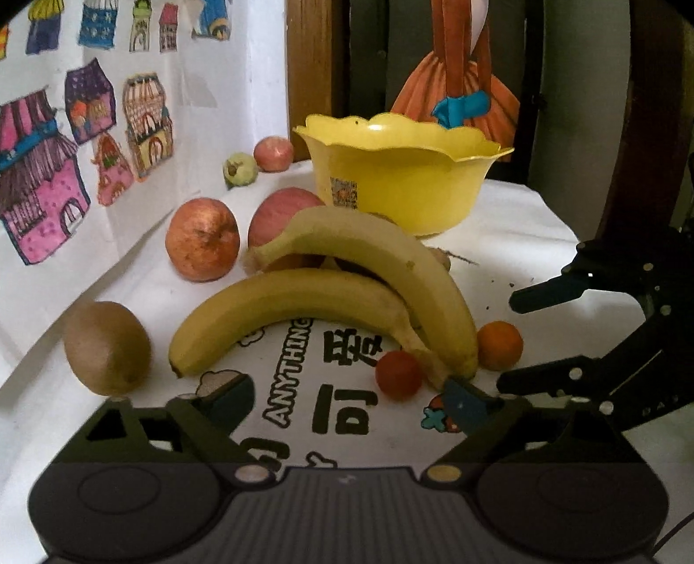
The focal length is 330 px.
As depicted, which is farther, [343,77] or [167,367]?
[343,77]

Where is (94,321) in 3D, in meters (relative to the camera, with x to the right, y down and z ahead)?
(-0.145, 0.021, 0.146)

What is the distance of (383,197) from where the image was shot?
0.265m

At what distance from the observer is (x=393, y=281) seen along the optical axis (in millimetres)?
203

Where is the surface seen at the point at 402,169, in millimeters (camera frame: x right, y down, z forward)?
(42, -86, 239)

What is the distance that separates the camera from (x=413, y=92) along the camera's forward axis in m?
0.764

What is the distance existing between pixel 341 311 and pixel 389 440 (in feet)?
0.283

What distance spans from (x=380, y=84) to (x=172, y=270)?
70.2 cm

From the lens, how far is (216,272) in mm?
248

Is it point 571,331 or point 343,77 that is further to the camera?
point 343,77

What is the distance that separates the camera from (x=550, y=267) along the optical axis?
0.288 m

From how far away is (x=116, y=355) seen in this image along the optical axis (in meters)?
0.145

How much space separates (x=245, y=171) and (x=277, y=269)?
29.6 centimetres

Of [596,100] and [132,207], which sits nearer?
[132,207]

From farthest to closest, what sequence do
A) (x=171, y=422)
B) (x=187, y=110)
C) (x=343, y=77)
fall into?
(x=343, y=77)
(x=187, y=110)
(x=171, y=422)

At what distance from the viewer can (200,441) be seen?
0.221ft

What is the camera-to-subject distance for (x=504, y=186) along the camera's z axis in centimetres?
50.9

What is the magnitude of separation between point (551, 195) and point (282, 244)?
141.8 centimetres

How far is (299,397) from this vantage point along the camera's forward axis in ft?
0.554

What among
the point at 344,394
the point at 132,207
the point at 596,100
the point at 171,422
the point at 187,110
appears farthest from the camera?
the point at 596,100

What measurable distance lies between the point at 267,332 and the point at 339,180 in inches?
5.79

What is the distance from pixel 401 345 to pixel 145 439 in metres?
0.150

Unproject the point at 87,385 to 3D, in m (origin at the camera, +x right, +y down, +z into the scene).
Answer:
(-0.150, 0.057, 0.138)
